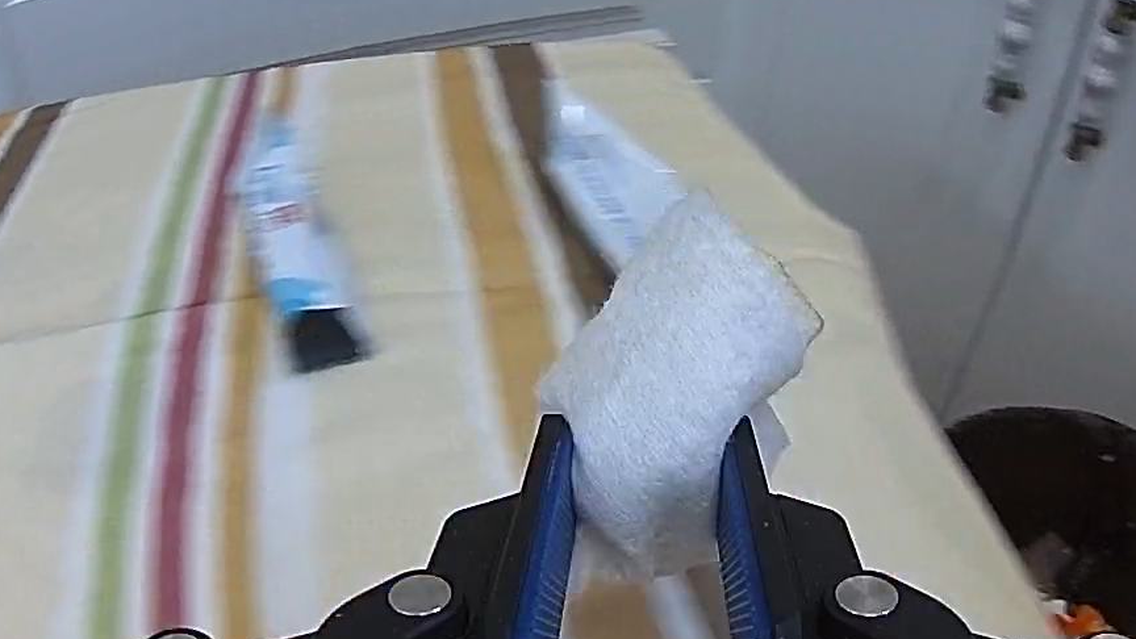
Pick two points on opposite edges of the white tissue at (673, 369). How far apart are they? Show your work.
Actual size ≈ 5.9 cm
Edges: (581, 573), (737, 231)
Apparent size = √((737 - 581)² + (573 - 231)²) = 376 px
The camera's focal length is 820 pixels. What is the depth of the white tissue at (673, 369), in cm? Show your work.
Depth = focal length · actual size / apparent size = 820 · 5.9 / 376 = 12.9 cm
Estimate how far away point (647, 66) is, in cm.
43.1
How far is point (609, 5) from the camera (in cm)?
76.1
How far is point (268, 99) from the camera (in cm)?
38.2
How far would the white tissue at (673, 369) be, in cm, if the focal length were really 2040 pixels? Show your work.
Depth = focal length · actual size / apparent size = 2040 · 5.9 / 376 = 32.0 cm
